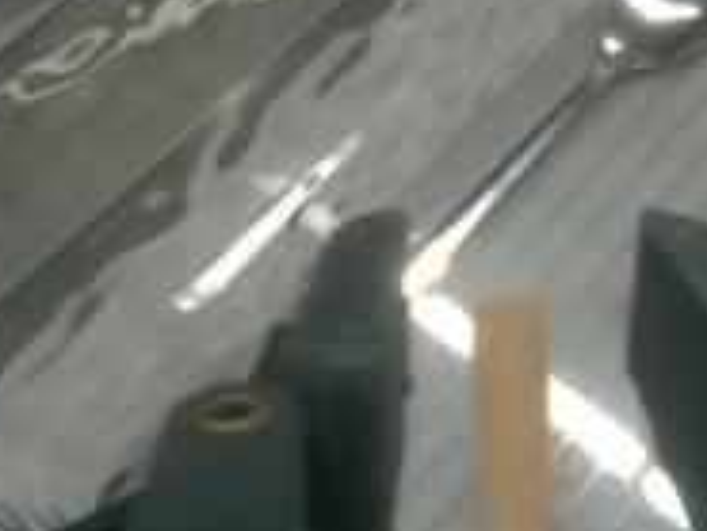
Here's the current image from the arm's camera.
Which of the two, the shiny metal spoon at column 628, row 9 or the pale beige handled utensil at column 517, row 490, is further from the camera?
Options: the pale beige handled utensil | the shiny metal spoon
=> the shiny metal spoon
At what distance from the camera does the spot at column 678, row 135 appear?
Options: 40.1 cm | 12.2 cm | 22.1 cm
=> 22.1 cm
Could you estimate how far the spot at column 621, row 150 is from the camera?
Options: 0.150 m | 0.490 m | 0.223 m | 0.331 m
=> 0.223 m
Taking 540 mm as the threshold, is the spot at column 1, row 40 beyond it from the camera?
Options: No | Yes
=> No
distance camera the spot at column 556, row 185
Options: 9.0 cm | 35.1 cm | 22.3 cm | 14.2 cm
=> 22.3 cm
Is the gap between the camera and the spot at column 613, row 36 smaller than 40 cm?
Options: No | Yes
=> Yes
